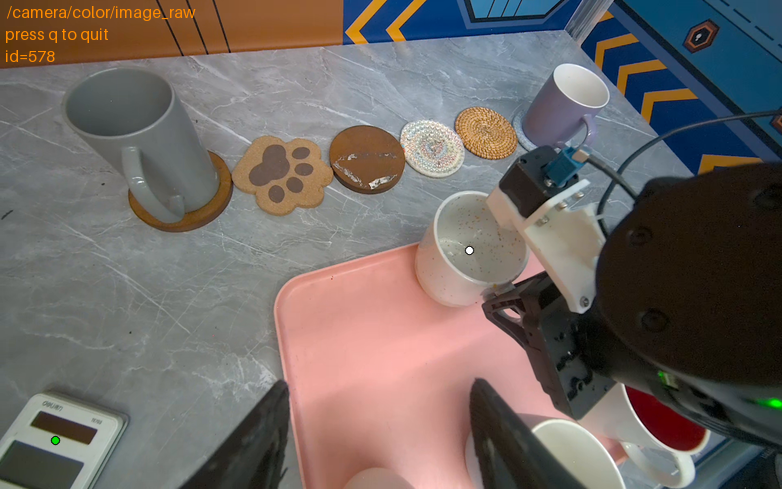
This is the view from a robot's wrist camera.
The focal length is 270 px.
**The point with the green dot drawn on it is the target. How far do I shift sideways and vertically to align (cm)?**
Approximately 26.2 cm left and 14.9 cm down.

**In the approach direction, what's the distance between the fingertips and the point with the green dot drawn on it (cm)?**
The point with the green dot drawn on it is 7.2 cm ahead.

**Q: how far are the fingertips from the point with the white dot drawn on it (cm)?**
The gap is 26.3 cm.

